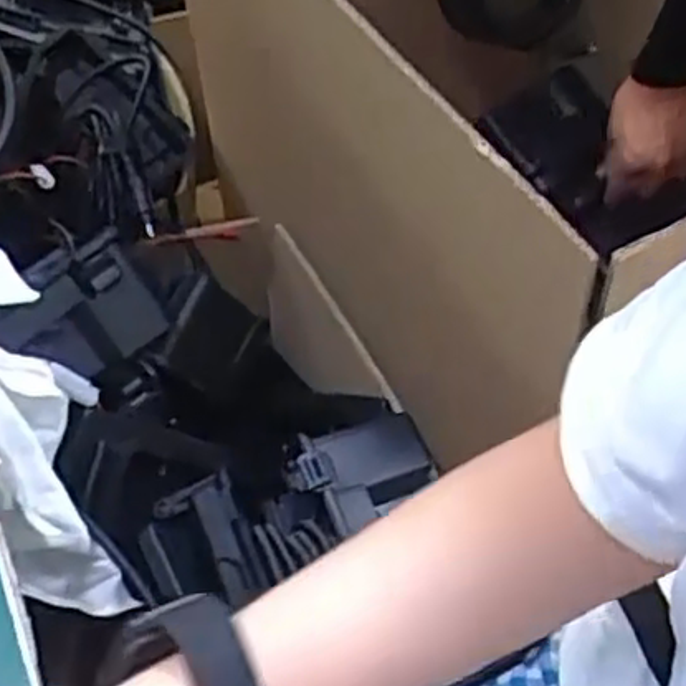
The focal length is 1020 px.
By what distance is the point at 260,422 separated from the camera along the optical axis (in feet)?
2.593

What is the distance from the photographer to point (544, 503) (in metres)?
0.414

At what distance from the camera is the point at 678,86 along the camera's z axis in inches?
35.73

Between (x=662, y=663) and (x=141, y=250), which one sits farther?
(x=141, y=250)

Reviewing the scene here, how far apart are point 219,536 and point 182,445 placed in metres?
0.090

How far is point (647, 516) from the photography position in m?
0.391

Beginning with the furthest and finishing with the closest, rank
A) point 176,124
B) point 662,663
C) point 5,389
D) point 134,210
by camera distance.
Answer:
point 176,124 → point 134,210 → point 5,389 → point 662,663

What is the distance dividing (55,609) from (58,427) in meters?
0.115

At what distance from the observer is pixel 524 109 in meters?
1.007

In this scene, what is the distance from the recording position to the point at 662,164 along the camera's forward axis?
95.1 cm

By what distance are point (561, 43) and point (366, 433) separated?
0.534 metres

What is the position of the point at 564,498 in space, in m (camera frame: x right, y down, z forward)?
(0.090, 0.063, 0.415)

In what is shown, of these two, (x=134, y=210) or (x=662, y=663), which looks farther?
(x=134, y=210)

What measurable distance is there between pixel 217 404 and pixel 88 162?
23.6cm

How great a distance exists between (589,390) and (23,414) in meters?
0.323

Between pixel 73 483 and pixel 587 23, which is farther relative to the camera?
pixel 587 23

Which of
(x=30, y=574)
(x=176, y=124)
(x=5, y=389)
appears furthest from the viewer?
(x=176, y=124)

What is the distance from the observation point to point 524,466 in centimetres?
42.1

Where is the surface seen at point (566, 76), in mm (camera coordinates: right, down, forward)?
(224, -267, 1009)

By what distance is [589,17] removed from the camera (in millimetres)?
991

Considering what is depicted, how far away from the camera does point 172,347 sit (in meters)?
0.753

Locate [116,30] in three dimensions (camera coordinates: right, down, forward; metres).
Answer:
(-0.225, -0.311, 1.019)

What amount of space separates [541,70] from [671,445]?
0.703 m
